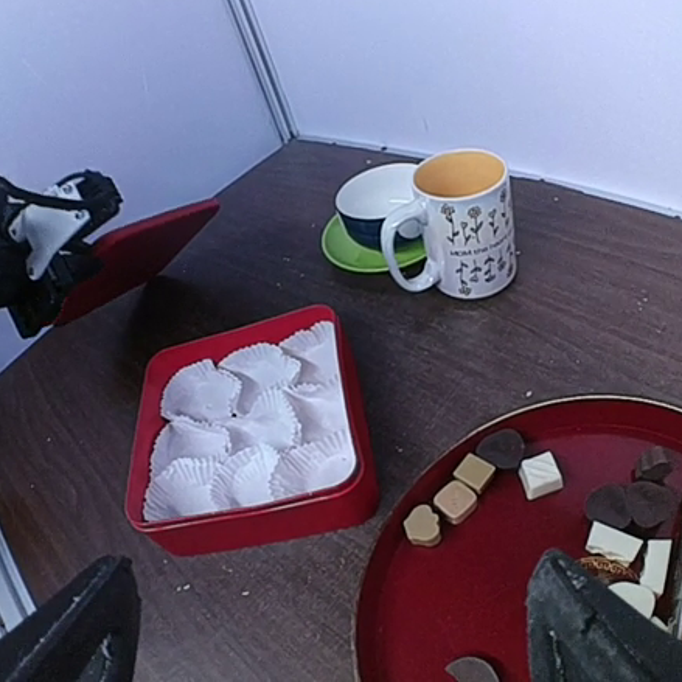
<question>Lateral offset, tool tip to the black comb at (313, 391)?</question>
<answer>not in this picture</answer>
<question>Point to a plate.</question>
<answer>(423, 620)</answer>
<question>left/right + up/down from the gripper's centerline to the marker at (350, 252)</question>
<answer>no marker in this image</answer>
